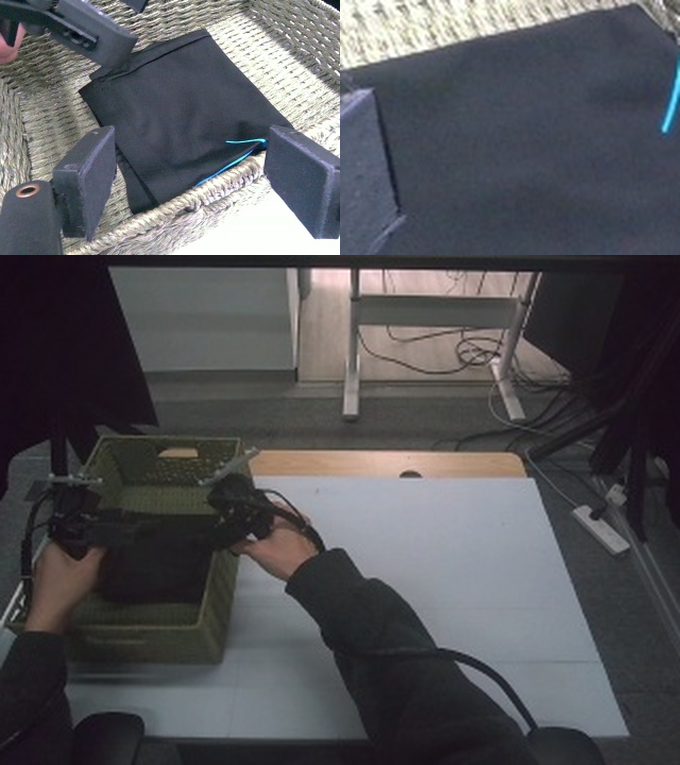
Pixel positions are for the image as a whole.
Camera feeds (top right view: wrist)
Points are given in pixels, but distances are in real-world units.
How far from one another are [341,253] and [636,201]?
5.52 inches

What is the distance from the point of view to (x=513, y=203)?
0.201 m

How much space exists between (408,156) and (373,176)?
123 millimetres

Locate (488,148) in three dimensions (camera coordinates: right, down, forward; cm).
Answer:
(-0.7, 0.8, 21.2)

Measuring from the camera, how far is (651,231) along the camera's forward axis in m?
0.193

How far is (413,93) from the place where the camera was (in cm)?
22.0

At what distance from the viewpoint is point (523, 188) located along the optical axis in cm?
20.4

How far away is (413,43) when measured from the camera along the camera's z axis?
252mm

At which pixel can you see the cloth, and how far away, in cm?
(578, 238), 19.5 cm

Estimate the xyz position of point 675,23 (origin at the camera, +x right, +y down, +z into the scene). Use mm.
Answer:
(85, -53, 269)

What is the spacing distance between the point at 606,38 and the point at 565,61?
0.070ft

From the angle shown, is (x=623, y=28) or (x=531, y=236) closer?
(x=531, y=236)

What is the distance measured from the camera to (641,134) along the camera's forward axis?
0.212m

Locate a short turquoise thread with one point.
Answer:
(675, 93)

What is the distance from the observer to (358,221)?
0.265 ft

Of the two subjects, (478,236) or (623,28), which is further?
(623,28)

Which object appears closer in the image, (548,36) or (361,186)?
(361,186)

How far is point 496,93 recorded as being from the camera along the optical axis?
0.226 metres

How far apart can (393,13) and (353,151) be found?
190 millimetres
